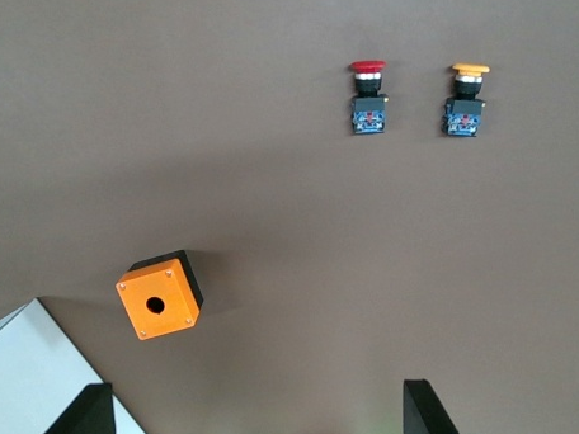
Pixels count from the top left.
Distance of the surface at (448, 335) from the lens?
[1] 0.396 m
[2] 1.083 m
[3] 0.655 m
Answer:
3
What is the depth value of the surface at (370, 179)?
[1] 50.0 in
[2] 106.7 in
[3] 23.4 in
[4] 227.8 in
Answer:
3
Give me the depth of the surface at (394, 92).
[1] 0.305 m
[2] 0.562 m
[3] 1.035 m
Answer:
2
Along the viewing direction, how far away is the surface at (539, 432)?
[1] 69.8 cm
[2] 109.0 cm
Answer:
1
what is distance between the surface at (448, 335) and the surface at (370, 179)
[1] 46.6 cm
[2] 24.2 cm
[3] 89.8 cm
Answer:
2
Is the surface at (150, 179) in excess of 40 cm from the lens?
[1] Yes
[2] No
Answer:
1
